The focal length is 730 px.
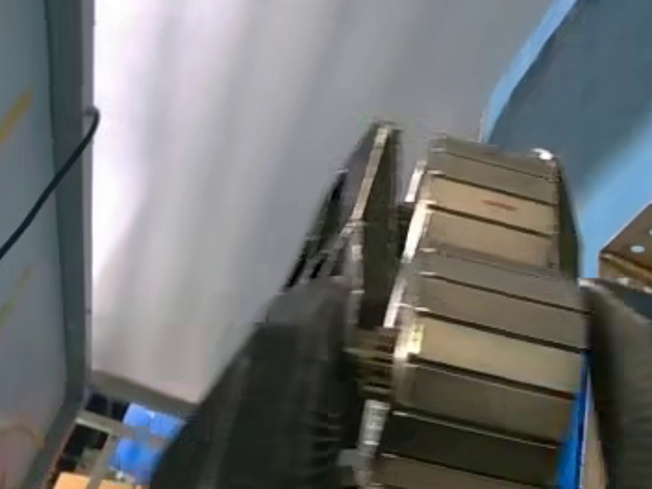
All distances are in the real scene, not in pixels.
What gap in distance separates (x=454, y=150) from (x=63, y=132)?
0.606 m

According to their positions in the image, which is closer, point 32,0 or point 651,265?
point 651,265

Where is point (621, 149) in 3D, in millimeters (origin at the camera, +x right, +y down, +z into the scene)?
(189, -60, 458)

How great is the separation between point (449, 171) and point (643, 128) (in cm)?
36.6

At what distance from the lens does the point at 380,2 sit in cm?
73.3

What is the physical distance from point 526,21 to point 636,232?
1.497 ft

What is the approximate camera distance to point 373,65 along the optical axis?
0.798 meters

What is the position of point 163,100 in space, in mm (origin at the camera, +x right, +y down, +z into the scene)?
(-189, -168, 883)

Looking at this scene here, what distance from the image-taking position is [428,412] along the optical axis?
0.295 ft

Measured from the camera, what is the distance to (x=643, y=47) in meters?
0.487

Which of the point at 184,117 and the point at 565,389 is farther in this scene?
the point at 184,117

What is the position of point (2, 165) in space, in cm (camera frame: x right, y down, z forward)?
(-25.0, -6.1, 59.1)

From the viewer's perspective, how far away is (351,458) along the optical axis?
0.102m

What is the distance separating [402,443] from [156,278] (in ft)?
3.504

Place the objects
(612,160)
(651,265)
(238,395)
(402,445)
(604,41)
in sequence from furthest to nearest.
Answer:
(604,41)
(612,160)
(651,265)
(402,445)
(238,395)

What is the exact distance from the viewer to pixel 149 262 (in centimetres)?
110.5

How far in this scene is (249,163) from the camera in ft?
3.079

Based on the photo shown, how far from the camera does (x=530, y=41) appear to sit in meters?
0.752

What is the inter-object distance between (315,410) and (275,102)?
80.8 centimetres

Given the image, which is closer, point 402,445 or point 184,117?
point 402,445

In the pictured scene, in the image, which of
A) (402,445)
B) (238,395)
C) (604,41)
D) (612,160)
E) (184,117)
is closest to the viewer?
(238,395)

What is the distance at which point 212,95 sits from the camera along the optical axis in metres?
0.864

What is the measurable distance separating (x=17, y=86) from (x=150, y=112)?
33.9 centimetres
